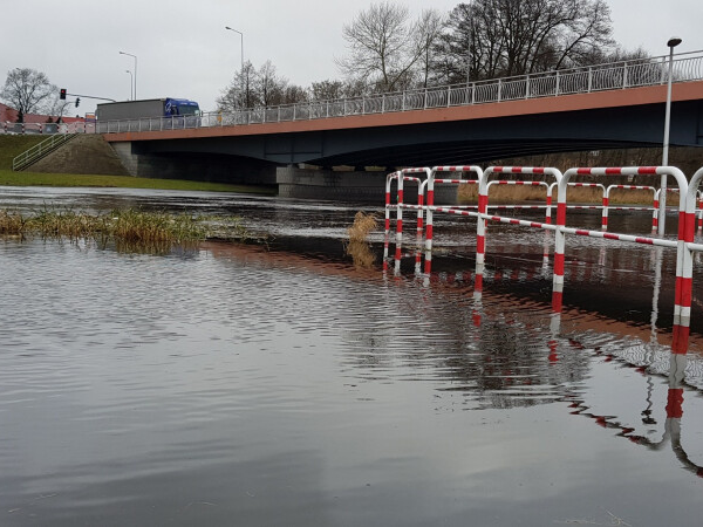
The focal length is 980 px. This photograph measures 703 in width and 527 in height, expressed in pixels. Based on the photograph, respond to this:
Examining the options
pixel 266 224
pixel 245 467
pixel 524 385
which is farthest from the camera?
pixel 266 224

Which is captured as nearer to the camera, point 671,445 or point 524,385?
point 671,445

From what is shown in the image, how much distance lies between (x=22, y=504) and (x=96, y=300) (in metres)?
5.18

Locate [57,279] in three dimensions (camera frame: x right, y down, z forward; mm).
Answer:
(-2868, 155, 9762)

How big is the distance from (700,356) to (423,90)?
38.3 m

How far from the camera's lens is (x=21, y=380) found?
5112mm

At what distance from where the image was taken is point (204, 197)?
45322mm

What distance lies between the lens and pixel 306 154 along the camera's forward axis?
54.6 metres

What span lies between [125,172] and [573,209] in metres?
37.1

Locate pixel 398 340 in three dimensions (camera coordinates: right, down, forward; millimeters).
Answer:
(320, 516, 6598)

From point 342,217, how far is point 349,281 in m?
18.4

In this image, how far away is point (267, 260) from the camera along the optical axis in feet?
41.5

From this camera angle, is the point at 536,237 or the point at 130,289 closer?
the point at 130,289

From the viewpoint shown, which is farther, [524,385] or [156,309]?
[156,309]

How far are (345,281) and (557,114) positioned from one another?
93.0ft

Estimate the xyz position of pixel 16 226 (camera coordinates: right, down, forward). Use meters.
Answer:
(-5.34, -0.59, 15.98)

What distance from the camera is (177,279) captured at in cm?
1001

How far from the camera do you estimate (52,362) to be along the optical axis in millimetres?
5581

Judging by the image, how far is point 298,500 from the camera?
10.7 ft

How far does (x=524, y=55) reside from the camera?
69292 millimetres

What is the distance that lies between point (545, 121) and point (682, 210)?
103 feet

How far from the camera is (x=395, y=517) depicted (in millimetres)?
3118

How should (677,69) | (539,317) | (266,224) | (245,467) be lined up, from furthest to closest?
(677,69), (266,224), (539,317), (245,467)
